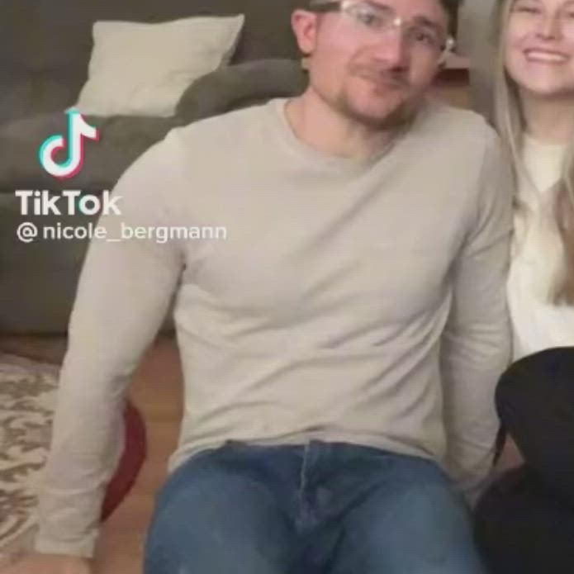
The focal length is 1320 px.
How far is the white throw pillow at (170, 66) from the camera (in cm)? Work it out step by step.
Edges: (77, 109), (243, 16)
Actual size ≈ 35.6 cm
Size in the image = sqrt((243 - 77)^2 + (109 - 16)^2) = 190 px
Distance from the camera = focal length * actual size / size in the image = 1320 * 35.6 / 190 = 247.3 cm
